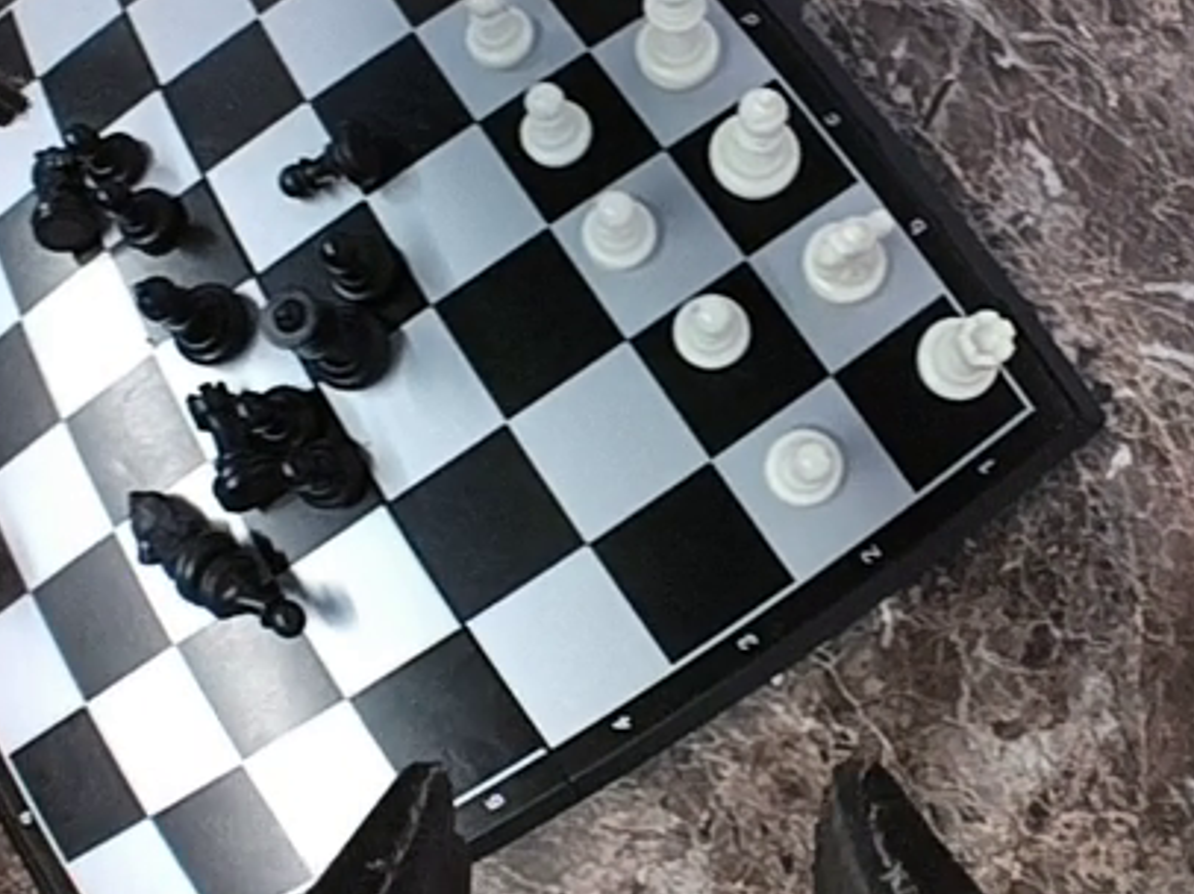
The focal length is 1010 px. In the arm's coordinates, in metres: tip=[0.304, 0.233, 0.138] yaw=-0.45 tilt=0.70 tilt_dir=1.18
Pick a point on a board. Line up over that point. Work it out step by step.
Board: pixel (607, 430)
Spot straight below the gripper: (669, 681)
Gap right in the picture ~ -0.014 m
Gap up in the picture ~ 0.053 m
Picture right, in the arm's axes = (cos(yaw), sin(yaw)) = (cos(-0.45), sin(-0.45)) = (0.900, -0.435)
Picture up, in the arm's axes = (-sin(yaw), cos(yaw)) = (0.435, 0.900)
Move = gap right * picture right + gap up * picture up = -0.014 * (0.900, -0.435) + 0.053 * (0.435, 0.900) = (0.010, 0.054) m
Goal = tip + move = (0.304, 0.233) + (0.010, 0.054) = (0.314, 0.287) m
Length of the move = sqrt(0.010**2 + 0.054**2) = 0.055 m
Lined up already (within 0.02 m)? 0.055 >= 0.02, so no
